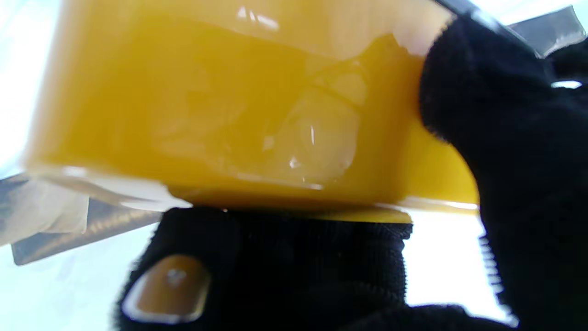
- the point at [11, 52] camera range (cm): 21.9
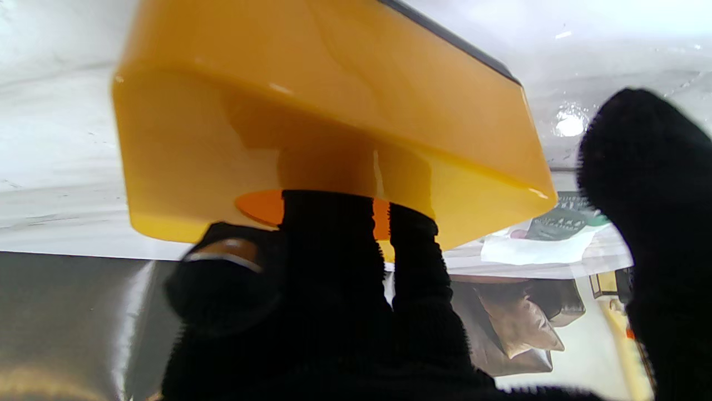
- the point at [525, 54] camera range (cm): 15.2
